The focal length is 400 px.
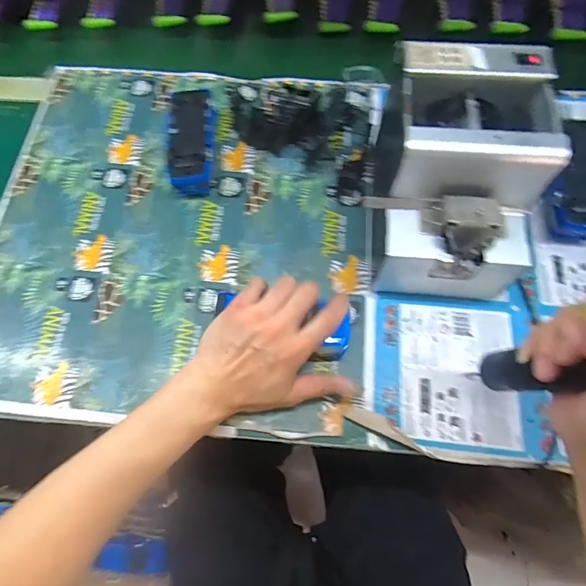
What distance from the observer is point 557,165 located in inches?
12.85

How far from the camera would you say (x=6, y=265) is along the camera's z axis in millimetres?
436

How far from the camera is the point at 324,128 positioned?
0.494 metres

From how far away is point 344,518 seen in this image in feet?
1.694

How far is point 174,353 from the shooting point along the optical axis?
400mm

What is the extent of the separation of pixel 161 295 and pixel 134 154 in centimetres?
19.7

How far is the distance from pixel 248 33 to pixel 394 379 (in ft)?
1.722

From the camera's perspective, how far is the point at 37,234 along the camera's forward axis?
0.454 m

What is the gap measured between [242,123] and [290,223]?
14.6 cm

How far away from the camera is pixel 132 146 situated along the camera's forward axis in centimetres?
50.1

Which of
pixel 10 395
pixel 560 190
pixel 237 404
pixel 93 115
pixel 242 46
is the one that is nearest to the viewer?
pixel 237 404

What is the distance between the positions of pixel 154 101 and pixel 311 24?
9.85 inches

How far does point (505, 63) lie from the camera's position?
0.352 metres

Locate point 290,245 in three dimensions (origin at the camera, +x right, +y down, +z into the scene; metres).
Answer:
(-0.004, -0.052, 0.452)

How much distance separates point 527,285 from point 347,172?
0.735ft

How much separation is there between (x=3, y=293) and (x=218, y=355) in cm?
26.8

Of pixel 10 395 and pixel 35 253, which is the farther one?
pixel 35 253

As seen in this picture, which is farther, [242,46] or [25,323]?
[242,46]

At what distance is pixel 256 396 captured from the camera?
342mm

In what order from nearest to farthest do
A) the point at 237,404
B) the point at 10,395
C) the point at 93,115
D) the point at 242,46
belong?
the point at 237,404, the point at 10,395, the point at 93,115, the point at 242,46

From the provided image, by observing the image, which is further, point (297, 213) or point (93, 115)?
point (93, 115)

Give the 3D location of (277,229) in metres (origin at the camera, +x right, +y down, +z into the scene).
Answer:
(-0.018, -0.072, 0.460)

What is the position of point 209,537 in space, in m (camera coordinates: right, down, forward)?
(-0.111, 0.323, 0.517)
